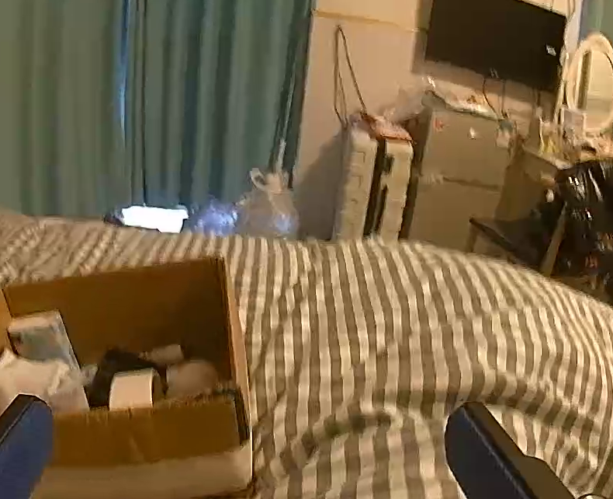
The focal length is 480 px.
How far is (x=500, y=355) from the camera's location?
0.355m

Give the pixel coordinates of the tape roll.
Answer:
(134, 388)

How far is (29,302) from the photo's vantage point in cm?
39.9

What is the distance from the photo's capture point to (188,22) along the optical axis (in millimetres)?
2104

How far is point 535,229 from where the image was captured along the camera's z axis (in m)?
1.530

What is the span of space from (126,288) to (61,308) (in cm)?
6.8

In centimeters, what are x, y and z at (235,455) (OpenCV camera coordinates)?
(-4.1, 12.5, 26.9)

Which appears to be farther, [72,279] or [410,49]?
[410,49]

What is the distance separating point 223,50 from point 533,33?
1.543 m

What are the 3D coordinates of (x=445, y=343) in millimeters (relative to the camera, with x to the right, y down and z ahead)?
(113, 74, 370)

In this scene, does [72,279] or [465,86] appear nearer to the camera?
[72,279]

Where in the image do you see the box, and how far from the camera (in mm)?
[144, 450], 256 mm

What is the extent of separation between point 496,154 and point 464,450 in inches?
81.37

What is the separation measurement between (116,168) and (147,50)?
24.46 inches

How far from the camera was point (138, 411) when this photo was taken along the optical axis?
0.248m

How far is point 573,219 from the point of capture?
51.20 inches

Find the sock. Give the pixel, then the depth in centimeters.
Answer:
(20, 380), 31.0 centimeters

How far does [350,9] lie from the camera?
2093 millimetres

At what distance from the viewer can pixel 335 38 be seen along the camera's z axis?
6.991ft

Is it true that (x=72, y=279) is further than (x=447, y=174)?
No
